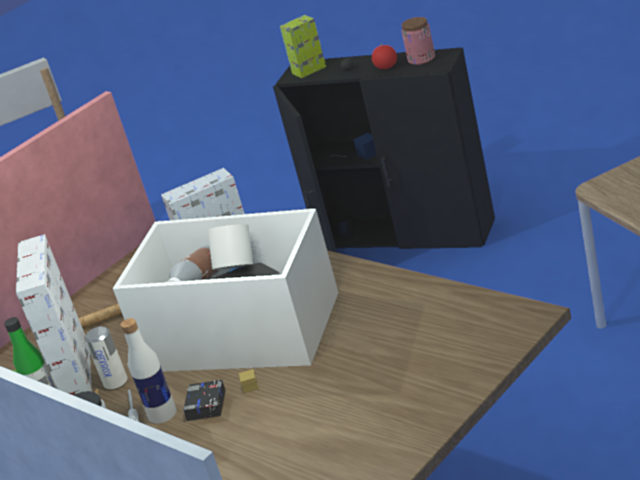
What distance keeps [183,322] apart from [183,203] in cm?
37.2

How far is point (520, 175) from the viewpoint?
4.502m

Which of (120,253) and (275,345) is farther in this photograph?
(120,253)

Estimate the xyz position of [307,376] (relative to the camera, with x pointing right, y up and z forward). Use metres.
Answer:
(-0.025, -0.278, 2.570)

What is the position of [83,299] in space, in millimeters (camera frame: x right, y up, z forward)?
(-571, -144, 3047)

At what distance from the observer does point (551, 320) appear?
2.540m

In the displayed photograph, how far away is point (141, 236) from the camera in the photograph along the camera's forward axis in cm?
338.7

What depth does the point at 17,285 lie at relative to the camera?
8.345 ft

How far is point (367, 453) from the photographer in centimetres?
232.5

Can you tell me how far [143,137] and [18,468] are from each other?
3.393 m

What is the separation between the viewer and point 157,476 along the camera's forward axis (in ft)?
6.324

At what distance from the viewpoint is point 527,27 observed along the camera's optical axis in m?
5.610

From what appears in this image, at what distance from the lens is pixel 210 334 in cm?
261.8

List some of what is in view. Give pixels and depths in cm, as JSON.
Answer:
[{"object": "bottle", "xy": [194, 267], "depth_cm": 266.3}, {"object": "can", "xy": [106, 358], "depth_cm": 264.7}]

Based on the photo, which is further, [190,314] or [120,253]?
[120,253]

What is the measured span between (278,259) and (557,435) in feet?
3.258

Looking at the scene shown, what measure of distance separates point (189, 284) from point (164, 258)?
0.291 m

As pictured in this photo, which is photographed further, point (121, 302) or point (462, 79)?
point (462, 79)
